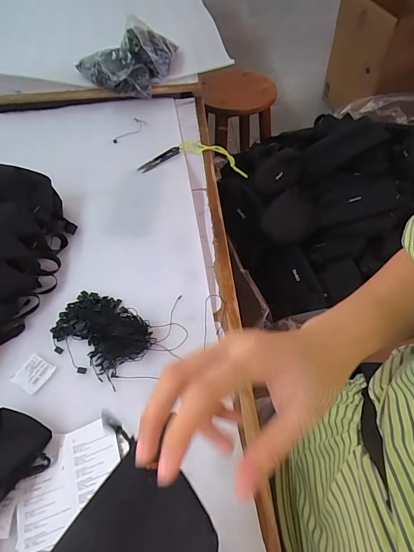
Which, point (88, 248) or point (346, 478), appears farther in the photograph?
point (88, 248)

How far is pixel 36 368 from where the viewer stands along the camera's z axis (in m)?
0.43

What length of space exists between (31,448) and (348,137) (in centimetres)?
85.4

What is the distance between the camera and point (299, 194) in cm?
87.0

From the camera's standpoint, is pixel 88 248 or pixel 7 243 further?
pixel 88 248

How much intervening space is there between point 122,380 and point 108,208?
0.29 metres

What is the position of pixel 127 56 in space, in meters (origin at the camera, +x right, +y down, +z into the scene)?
(-0.168, -0.462, 0.772)

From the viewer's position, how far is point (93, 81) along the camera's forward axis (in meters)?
0.79

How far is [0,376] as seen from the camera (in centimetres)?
43.0

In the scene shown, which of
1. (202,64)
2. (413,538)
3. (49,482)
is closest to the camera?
(413,538)

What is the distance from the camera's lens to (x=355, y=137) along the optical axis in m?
0.84

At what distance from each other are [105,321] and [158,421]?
28.0 cm

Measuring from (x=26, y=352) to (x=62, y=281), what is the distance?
4.35 inches

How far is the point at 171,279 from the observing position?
1.668ft

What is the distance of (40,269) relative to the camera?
20.34 inches

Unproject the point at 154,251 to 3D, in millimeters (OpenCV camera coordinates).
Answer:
(-78, -36, 541)

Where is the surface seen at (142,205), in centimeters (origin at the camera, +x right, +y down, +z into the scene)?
(-10.5, -11.6, 60.0)

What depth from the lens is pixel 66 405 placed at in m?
0.41

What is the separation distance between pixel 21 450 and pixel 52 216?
32.3 centimetres

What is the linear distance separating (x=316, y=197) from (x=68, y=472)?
2.493 ft

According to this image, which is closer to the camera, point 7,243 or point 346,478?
point 346,478

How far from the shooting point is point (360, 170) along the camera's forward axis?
0.89 m

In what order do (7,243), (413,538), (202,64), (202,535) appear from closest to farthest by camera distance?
1. (202,535)
2. (413,538)
3. (7,243)
4. (202,64)
